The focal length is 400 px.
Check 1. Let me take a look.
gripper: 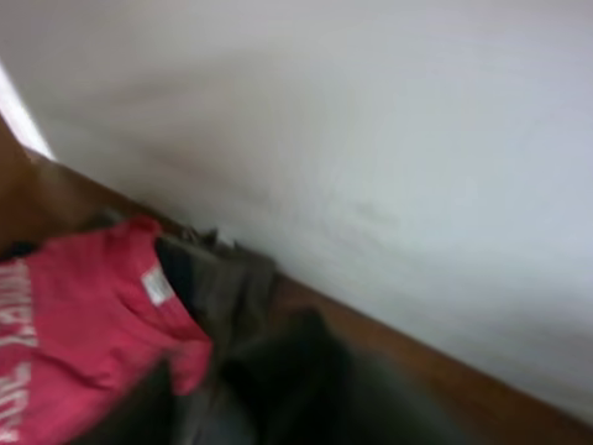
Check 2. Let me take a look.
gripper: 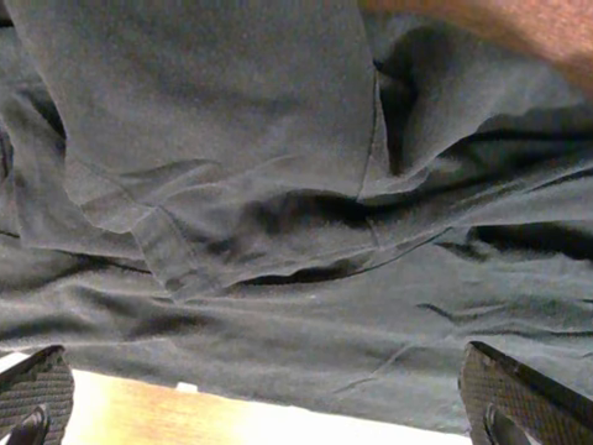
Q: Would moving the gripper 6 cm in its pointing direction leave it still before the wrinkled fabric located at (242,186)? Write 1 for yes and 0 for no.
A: 1
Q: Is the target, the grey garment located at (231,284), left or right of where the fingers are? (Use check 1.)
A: left
